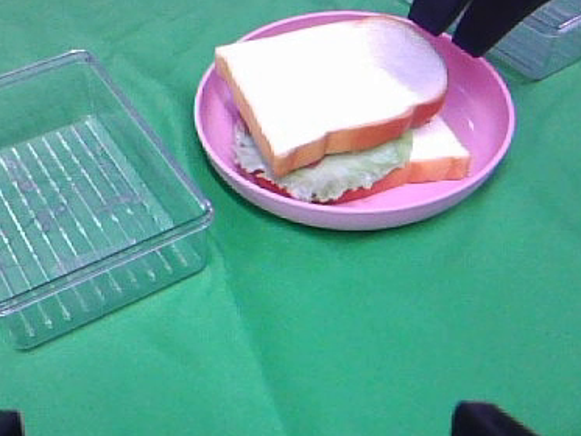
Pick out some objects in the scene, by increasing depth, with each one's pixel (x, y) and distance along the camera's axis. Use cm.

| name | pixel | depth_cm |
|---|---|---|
| sandwich | [341, 111] | 47.8 |
| pink plate | [478, 106] | 52.7 |

